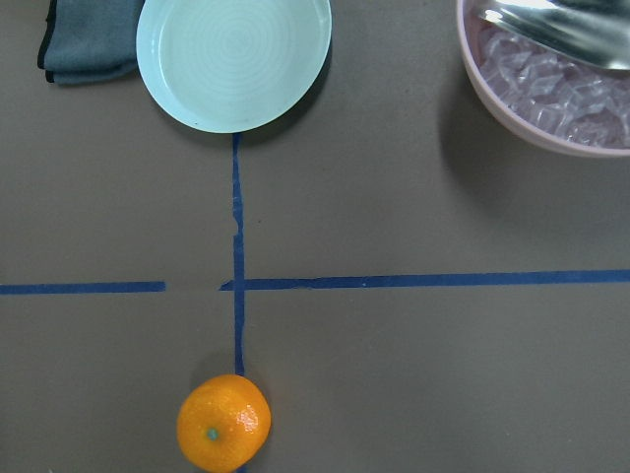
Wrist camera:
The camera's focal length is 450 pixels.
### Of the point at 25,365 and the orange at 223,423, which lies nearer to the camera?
the orange at 223,423

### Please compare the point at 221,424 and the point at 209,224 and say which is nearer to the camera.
the point at 221,424

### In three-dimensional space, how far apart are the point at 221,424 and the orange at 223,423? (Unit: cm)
about 0.2 centimetres

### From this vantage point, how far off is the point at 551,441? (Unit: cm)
about 36.4 centimetres

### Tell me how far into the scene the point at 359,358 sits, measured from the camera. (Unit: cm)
about 39.5 centimetres

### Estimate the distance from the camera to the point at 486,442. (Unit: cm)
about 37.3 centimetres

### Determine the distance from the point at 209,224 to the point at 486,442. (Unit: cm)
about 30.7 centimetres

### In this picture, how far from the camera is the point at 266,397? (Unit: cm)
about 40.7 centimetres

